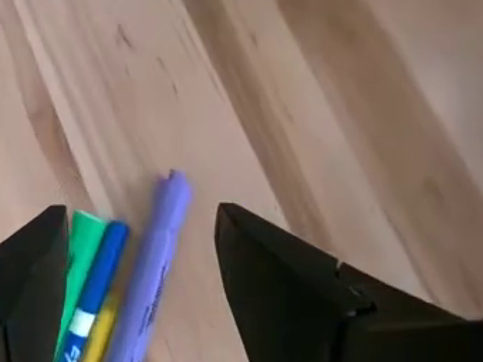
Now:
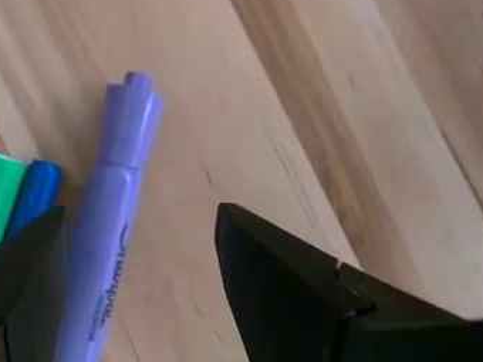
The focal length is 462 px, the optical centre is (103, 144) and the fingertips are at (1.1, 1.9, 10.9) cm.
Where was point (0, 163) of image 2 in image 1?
[91, 222]
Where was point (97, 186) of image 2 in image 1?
[149, 241]
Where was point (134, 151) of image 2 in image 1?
[173, 220]
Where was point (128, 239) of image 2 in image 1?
[166, 275]
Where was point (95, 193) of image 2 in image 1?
[148, 246]
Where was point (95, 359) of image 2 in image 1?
[141, 347]
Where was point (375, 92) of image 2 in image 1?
[338, 186]
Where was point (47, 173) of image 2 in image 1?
[119, 230]
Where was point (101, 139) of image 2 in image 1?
[153, 213]
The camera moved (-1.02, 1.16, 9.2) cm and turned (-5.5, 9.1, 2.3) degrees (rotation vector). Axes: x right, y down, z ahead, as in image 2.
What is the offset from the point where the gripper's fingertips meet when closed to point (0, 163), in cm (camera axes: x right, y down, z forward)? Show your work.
In image 1: (91, 222)
Lens distortion: small, but the parallax is too slight for a reliable depth
Depth by eye ≈ 13.5 cm
Right of the camera = (x − centre x) × depth / focal length = (0 − 103) × 13.5 / 462 = -3.0 cm
Down from the camera = (y − centre y) × depth / focal length = (163 − 144) × 13.5 / 462 = 0.6 cm
Offset = (right, down, depth) − fingertips = (-3.0, 0.6, 13.5) − (1.1, 1.9, 10.9) = (-4.1, -1.3, 2.6) cm
Between the fingers? no
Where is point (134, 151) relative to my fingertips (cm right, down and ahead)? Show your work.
In image 1: (173, 220)
Lens distortion: small
Without the rotation = (173, 220) rotated by (5.5, -9.1, -2.3) degrees = (101, 173)
Shift in x = 101 − 134 = -33 px
Pixels from centre = 101 − 103 = -2 px
Depth = (focal length × move right − pixels from centre × move ahead) / shift = (462 × (-1.02) − (-2) × 9.2) / (-33) = (-471.24 − (-18.4)) / (-33) = -452.84 / (-33) = 13.7 cm
Right of the camera = (x − centre x) × depth / focal length = (134 − 103) × 13.7 / 462 = 0.9 cm
Down from the camera = (y − centre y) × depth / focal length = (151 − 144) × 13.7 / 462 = 0.2 cm
Offset = (right, down, depth) − fingertips = (0.9, 0.2, 13.7) − (1.1, 1.9, 10.9) = (-0.2, -1.7, 2.8) cm
Between the fingers? no
